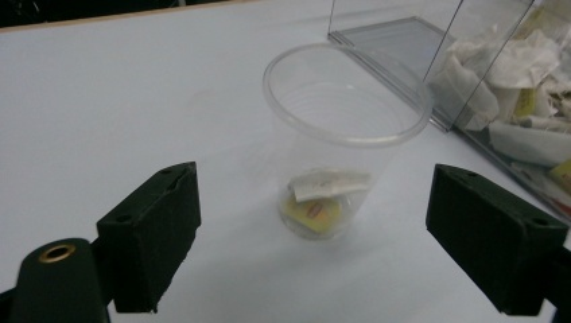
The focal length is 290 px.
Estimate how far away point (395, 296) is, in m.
0.16
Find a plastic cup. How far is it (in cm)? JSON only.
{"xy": [349, 111], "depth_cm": 15.6}
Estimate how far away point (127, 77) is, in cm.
26.7
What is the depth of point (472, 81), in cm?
21.8
